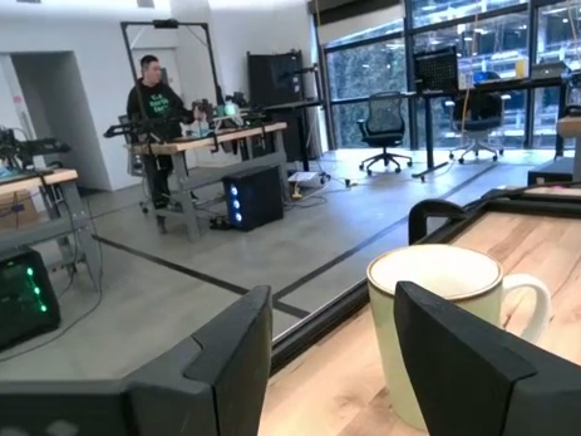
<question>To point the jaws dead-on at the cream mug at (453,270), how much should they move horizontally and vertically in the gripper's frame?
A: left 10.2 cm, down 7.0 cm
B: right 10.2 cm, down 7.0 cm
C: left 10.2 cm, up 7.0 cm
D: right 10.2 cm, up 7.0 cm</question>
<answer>B</answer>
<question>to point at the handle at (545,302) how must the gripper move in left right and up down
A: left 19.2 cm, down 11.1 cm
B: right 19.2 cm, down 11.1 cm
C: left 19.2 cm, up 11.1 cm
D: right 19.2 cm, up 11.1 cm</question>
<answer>B</answer>
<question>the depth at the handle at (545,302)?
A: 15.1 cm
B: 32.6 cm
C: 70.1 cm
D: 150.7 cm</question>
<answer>B</answer>
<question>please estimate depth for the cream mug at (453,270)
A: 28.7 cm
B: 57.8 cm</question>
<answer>A</answer>
